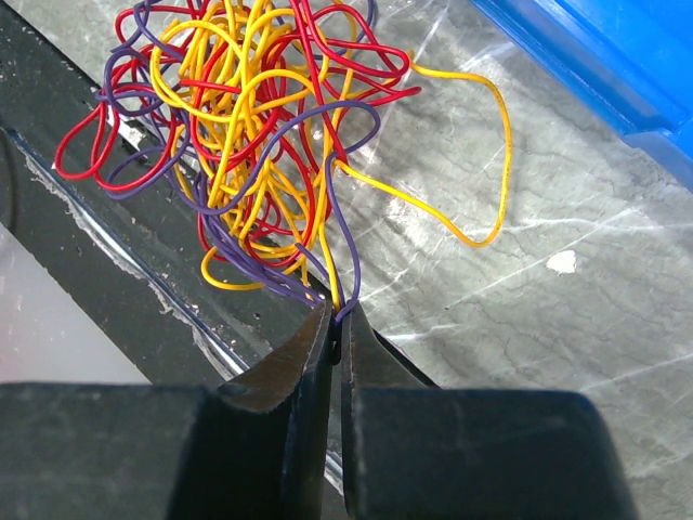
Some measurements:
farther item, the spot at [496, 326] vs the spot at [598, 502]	the spot at [496, 326]
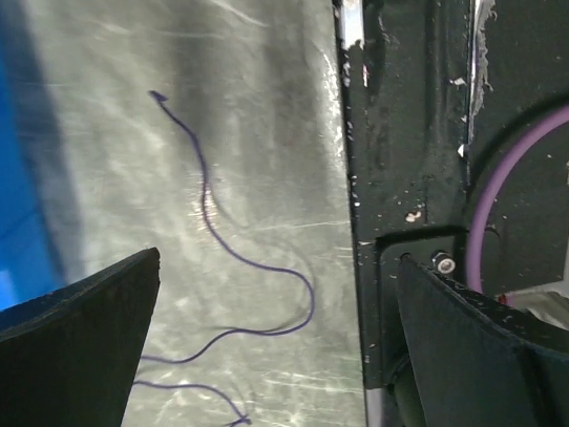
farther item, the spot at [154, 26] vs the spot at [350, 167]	the spot at [350, 167]
